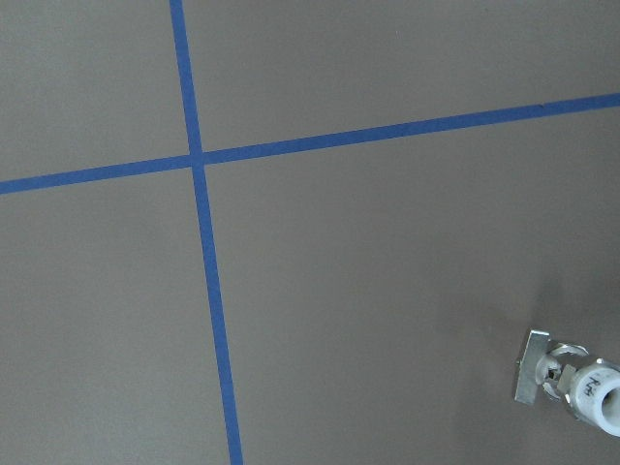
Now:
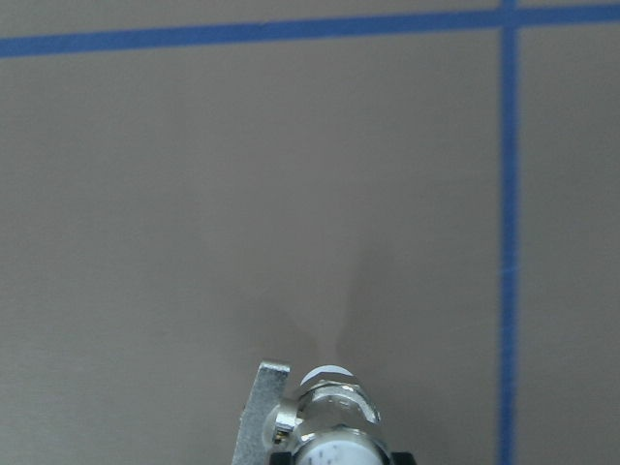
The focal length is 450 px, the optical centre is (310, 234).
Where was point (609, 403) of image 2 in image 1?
out of view
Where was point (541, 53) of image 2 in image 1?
out of view
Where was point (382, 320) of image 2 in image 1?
out of view
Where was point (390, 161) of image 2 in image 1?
out of view
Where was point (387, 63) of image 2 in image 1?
out of view
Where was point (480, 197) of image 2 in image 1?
out of view
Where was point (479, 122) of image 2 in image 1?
out of view
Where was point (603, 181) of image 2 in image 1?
out of view
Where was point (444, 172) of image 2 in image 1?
out of view
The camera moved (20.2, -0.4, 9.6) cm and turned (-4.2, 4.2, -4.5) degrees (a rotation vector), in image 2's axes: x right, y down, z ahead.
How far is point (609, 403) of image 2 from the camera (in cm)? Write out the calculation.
Match in image 1: out of view, so can't triangulate
Estimated depth: about 28.3 cm
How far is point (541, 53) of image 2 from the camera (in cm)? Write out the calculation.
Match in image 1: out of view, so can't triangulate
Estimated depth: about 26.0 cm
